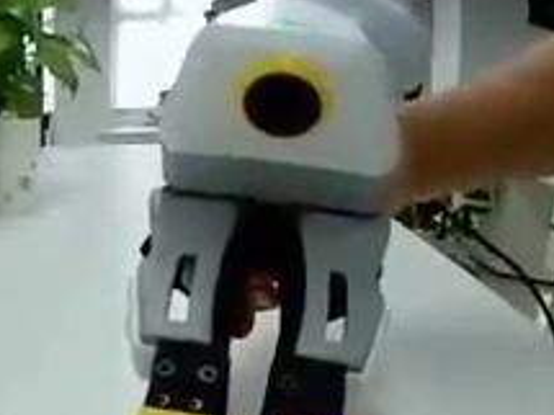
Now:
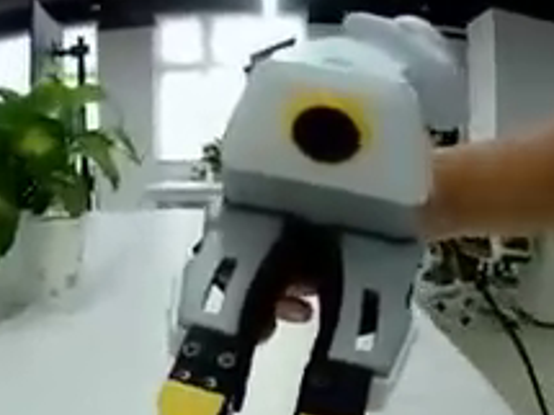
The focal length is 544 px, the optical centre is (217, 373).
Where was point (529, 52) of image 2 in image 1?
[496, 12]
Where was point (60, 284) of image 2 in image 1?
[13, 187]
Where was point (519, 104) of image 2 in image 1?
[483, 57]
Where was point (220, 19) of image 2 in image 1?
out of view
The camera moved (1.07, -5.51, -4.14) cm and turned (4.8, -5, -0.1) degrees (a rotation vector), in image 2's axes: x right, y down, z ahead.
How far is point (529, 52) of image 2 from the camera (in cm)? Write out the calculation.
In image 1: (496, 12)
Lens distortion: too large to triangulate
Estimated depth ≈ 393.7 cm
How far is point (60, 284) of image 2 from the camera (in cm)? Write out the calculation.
In image 1: (13, 187)
Lens distortion: too large to triangulate
Estimated depth ≈ 67.1 cm
